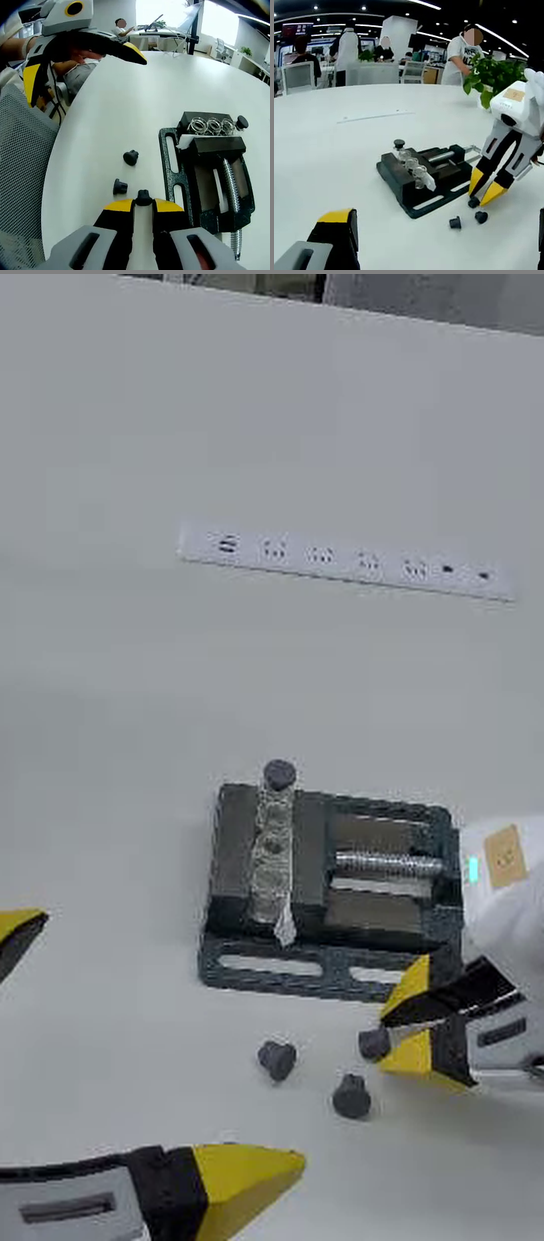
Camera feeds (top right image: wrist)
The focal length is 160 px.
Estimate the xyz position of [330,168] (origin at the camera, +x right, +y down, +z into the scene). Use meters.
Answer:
(-0.161, 0.063, 0.295)

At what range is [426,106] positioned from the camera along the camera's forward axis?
28.35 inches

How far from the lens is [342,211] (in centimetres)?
9.7

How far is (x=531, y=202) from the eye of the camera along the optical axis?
218 mm

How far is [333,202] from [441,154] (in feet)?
0.674

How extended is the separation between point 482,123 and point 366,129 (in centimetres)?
42.6

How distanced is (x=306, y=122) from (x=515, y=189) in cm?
64.1

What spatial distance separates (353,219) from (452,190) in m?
0.196

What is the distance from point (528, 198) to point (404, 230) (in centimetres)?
23.5

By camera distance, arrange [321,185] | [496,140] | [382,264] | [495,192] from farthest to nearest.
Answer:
[321,185], [496,140], [495,192], [382,264]

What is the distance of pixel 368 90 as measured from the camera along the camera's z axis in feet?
3.129

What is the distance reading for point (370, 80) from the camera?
1384 mm

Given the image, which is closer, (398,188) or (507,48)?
(398,188)

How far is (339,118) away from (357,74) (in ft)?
3.029

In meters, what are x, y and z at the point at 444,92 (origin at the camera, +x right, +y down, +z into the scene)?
(0.235, -0.299, 1.085)

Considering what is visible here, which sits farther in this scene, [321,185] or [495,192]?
[321,185]

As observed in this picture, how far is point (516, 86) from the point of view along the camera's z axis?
0.158m

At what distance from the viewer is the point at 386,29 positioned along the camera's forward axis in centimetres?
421.3

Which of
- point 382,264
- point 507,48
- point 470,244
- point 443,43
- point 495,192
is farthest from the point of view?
point 443,43

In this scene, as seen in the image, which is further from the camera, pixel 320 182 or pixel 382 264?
pixel 320 182

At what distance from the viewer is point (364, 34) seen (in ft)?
16.892

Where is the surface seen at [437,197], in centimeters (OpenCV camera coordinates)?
(4.3, 10.0, 24.4)

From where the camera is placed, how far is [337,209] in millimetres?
209
